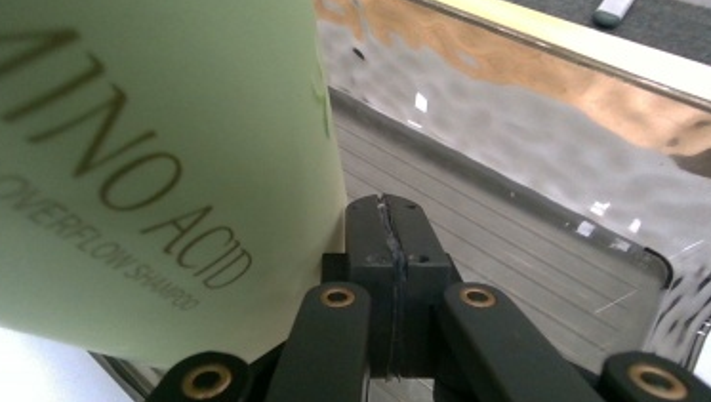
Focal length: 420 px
Compute the depth of the spot at pixel (523, 149) in camera coordinates. I need it in inches.
Answer: 7.0 inches
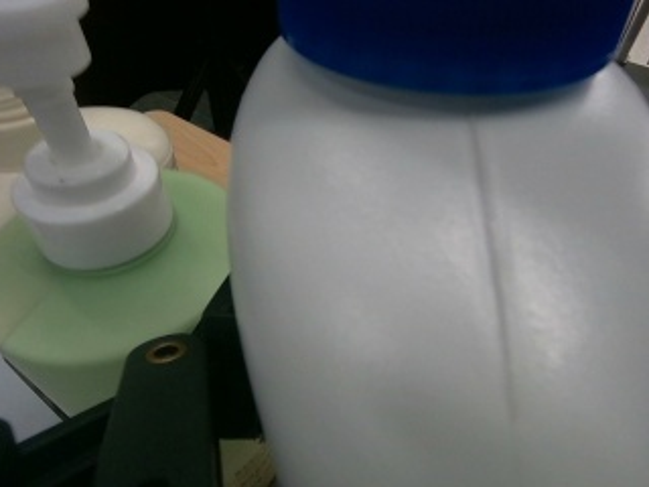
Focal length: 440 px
Compute the depth of the spot at pixel (203, 398) in camera coordinates. I need it in inches.
Answer: 2.7 inches
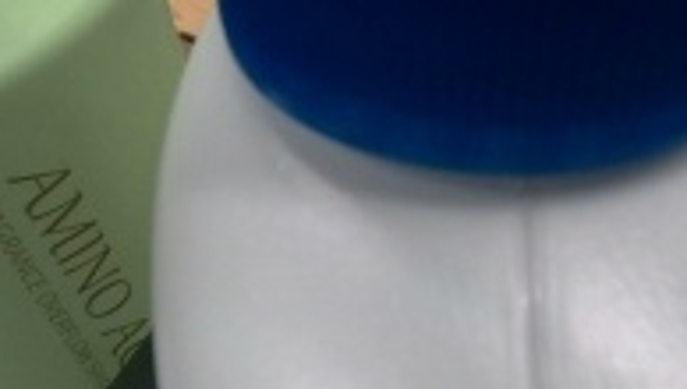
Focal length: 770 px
Compute the depth of the spot at pixel (37, 373) in camera coordinates. I need it in inches.
Answer: 5.0 inches
